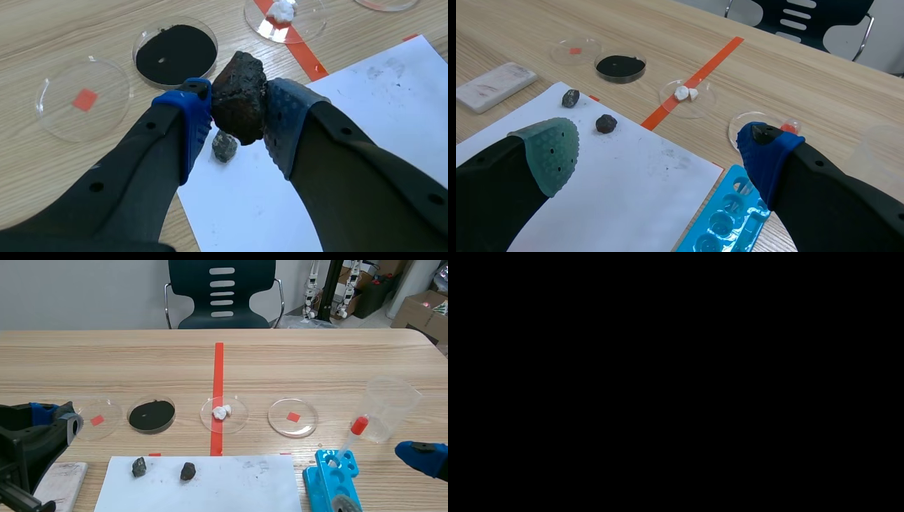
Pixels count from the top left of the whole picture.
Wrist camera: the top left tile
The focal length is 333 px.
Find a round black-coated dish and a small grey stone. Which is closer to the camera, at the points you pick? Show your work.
Round black-coated dish: pixel (175, 55), depth ≈ 34.4 cm
Small grey stone: pixel (223, 147), depth ≈ 28.0 cm
Compare the depths: 28.0 < 34.4
Closer: small grey stone
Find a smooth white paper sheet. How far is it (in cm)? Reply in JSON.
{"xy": [400, 114], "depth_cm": 30.6}
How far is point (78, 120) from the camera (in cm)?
31.3
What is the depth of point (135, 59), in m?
0.345
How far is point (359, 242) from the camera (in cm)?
8.8
